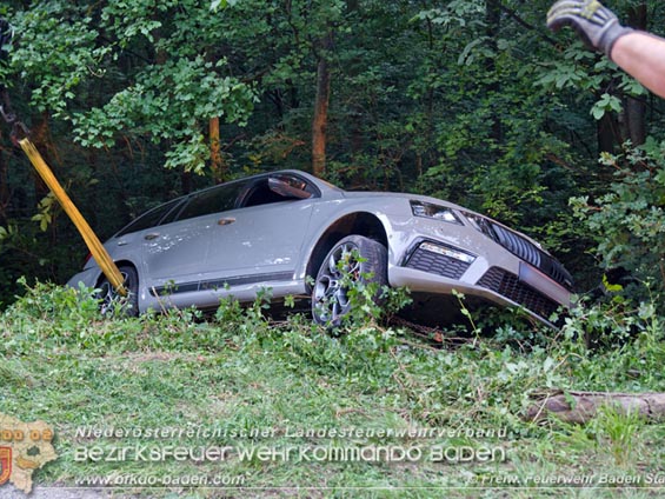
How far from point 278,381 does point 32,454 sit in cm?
152

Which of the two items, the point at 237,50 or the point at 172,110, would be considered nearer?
the point at 172,110

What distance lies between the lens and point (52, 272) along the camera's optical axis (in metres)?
12.0

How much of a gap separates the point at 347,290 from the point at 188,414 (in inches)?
77.8

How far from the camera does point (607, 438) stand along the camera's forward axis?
3.43 meters

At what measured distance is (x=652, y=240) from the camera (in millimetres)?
5881

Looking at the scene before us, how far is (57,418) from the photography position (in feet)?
12.4

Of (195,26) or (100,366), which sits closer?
(100,366)

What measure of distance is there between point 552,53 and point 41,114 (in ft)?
24.6

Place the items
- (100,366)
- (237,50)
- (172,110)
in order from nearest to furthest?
1. (100,366)
2. (172,110)
3. (237,50)

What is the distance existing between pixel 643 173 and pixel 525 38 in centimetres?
283

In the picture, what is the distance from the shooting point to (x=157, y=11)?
29.7 ft

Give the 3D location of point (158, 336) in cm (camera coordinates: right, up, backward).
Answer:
(-132, -66, -579)

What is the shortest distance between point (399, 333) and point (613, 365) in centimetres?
149

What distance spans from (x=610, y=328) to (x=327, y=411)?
2.58 meters

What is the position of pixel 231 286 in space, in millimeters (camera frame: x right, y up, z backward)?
(-883, -323, -6669)

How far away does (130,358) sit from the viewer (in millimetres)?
5069

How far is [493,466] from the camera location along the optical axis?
3.19m

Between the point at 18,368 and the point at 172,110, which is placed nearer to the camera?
the point at 18,368

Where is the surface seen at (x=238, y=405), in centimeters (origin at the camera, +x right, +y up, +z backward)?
(-49, -80, -395)

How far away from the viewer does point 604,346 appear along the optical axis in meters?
5.48

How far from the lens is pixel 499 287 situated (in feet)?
18.1

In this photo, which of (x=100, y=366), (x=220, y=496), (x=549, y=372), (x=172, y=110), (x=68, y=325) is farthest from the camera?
(x=172, y=110)
